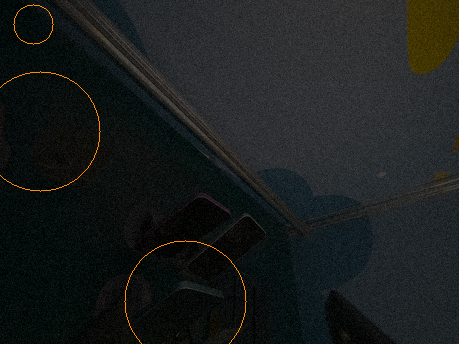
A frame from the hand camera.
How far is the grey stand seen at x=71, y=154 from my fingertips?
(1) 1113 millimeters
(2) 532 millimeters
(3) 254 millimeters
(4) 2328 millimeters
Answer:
3
